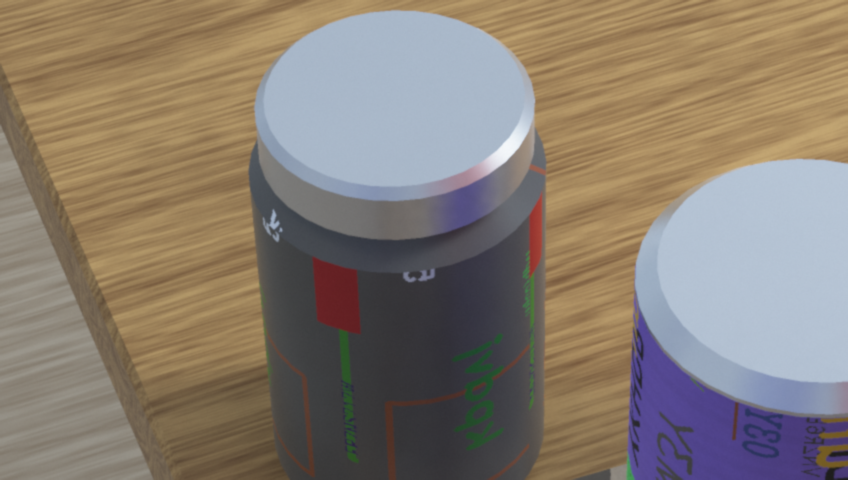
depth of the jar at column 401, row 252: 0.560 metres
closer to camera (the spot at pixel column 553, row 257 vs the spot at pixel column 367, row 363): the spot at pixel column 367, row 363
est. distance the spot at pixel column 500, row 435 to the spot at pixel column 443, row 402: 0.023 metres
farthest of the spot at pixel column 500, row 435 and the spot at pixel column 79, row 397: the spot at pixel column 79, row 397
shallower of the spot at pixel column 729, row 9 and the spot at pixel column 771, row 172: the spot at pixel column 771, row 172
the spot at pixel column 443, row 402 z-depth: 0.590 metres
point-to-point distance the jar at column 401, row 252–the spot at pixel column 771, row 172: 0.079 metres
